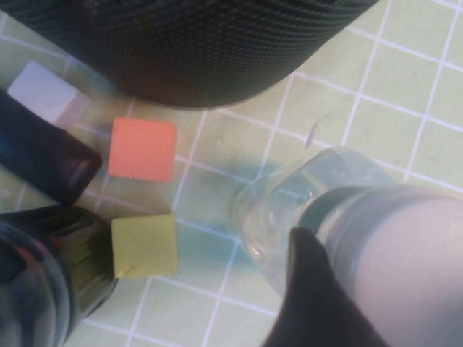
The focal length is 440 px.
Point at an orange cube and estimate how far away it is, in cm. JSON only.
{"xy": [142, 149], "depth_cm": 26.3}
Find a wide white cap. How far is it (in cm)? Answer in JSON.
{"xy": [420, 267], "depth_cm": 8.8}
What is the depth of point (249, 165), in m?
0.302
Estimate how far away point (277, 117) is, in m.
0.303
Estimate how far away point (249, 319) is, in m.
0.300
